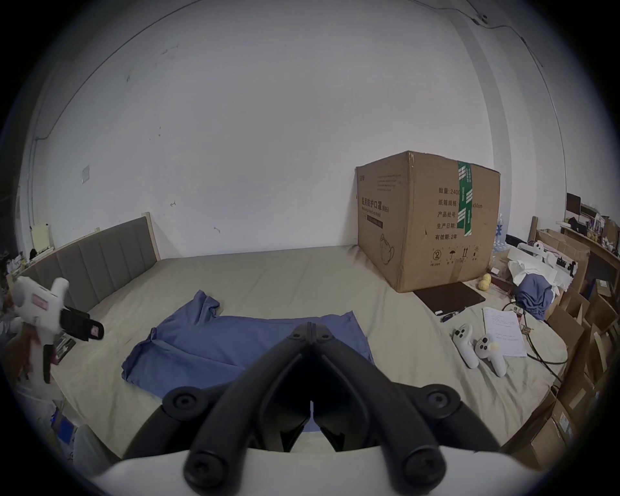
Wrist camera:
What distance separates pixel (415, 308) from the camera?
Its depth is about 20.1 inches.
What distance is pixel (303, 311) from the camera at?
Roughly 21.8 inches.
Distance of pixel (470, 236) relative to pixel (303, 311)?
27.5 inches or so.
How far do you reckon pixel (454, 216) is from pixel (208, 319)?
That's roughly 35.5 inches.
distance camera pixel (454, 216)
Looks like 20.3 inches.
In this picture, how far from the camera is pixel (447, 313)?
Estimated at 17.8 inches.
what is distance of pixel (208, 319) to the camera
That's 19.6 inches.
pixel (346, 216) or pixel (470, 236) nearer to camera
Pixel (470, 236) is in front.
